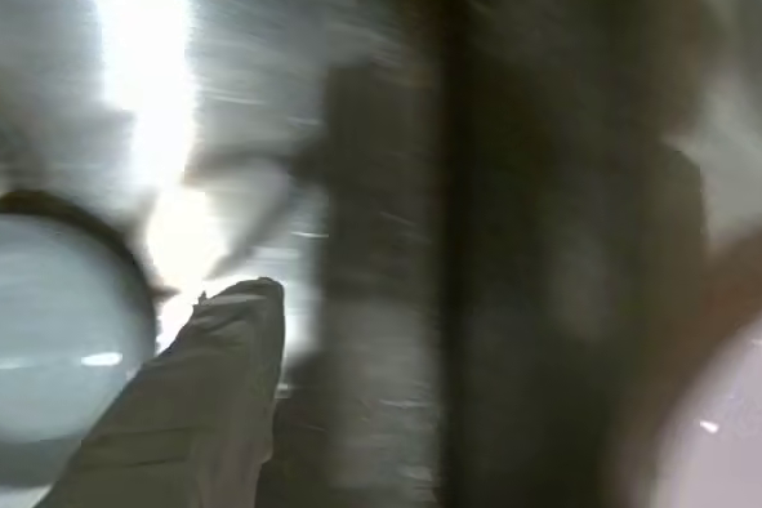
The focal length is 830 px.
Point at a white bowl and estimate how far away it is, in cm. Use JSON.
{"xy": [14, 304], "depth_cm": 41.0}
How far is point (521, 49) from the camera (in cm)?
36.9
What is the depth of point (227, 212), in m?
0.430
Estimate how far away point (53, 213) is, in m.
0.409
